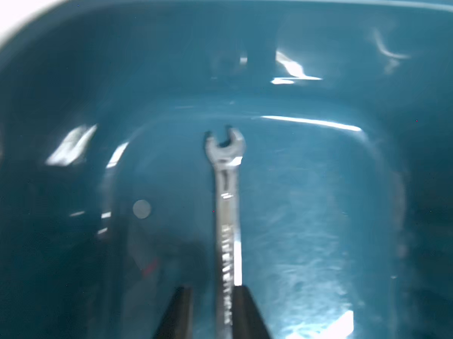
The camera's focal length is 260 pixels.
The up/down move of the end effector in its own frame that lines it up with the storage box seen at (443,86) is 6.9 centimeters up.
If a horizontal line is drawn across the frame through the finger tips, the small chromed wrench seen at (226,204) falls above it.
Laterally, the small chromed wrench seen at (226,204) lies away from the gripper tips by 0.5 centimeters to the right.
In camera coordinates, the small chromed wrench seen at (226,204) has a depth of 11.4 centimeters.
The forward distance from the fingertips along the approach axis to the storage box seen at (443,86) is 1.9 centimeters.
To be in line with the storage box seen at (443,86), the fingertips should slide 7.3 centimeters to the right.
